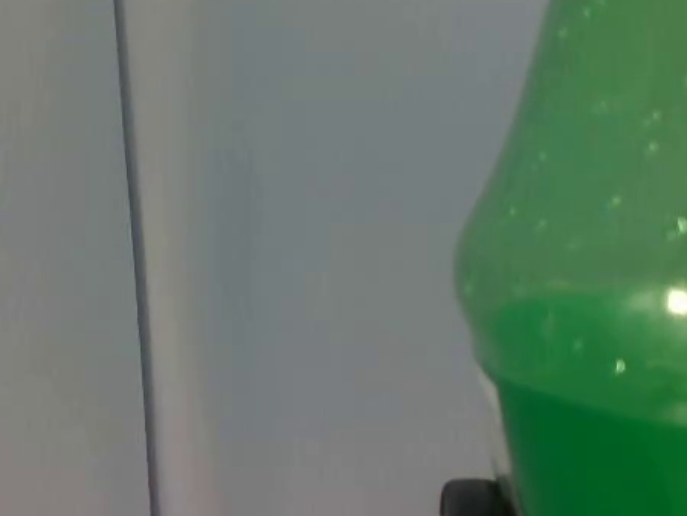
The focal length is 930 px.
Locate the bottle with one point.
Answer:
(658, 303)

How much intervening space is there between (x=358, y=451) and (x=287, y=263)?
0.203 ft

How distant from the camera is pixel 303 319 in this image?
253mm

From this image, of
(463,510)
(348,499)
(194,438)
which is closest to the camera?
(463,510)

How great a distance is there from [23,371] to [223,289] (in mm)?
53

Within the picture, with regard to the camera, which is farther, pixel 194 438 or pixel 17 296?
pixel 194 438

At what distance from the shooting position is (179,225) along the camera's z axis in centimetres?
23.0

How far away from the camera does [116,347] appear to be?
0.23 meters

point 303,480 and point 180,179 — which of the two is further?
point 303,480

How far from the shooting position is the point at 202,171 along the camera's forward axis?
23.1 centimetres

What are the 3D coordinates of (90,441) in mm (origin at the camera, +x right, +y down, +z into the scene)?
(-62, 45, 226)

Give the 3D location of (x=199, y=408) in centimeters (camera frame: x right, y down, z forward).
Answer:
(-3.7, 3.9, 23.8)

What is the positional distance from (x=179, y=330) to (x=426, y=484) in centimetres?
9.9

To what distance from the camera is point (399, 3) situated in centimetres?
24.3

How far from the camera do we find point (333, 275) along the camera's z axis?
0.840 feet

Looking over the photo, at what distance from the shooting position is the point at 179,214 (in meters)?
0.23

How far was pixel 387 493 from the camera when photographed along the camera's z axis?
0.913 feet

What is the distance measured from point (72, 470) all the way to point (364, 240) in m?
0.10
